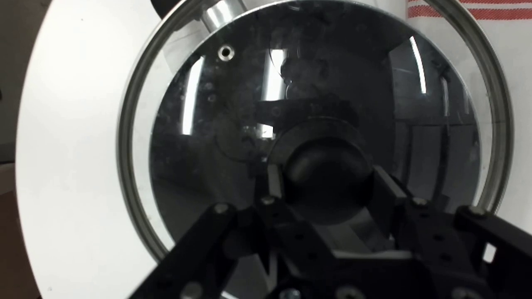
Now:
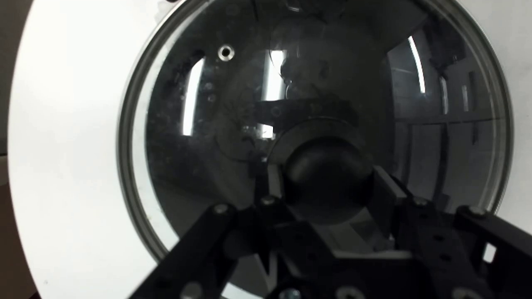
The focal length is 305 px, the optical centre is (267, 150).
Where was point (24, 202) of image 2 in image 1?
[30, 212]
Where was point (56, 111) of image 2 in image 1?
[63, 125]
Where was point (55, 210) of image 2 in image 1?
[60, 220]
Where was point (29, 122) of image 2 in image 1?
[36, 135]
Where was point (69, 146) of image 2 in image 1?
[74, 158]
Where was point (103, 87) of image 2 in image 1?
[108, 102]
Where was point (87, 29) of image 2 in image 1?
[94, 48]
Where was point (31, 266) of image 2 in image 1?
[36, 274]
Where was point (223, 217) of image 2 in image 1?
on the gripper
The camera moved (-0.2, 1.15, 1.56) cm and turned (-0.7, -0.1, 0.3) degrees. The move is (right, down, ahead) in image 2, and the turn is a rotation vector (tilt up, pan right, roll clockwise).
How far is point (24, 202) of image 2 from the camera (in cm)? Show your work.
In image 1: (30, 212)
Lens distortion: small
Without the rotation = (30, 212) rotated by (0.7, 0.1, -0.3) degrees = (32, 209)
Shift in x = 32 - 24 = 8 px, too small to triangulate
Estimated depth ≈ 38.0 cm
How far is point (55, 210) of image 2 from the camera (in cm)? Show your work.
In image 1: (60, 220)
Lens distortion: small
Without the rotation = (60, 220) rotated by (0.7, 0.1, -0.3) degrees = (62, 217)
Shift in x = 62 - 55 = 7 px, too small to triangulate
Estimated depth ≈ 37.7 cm
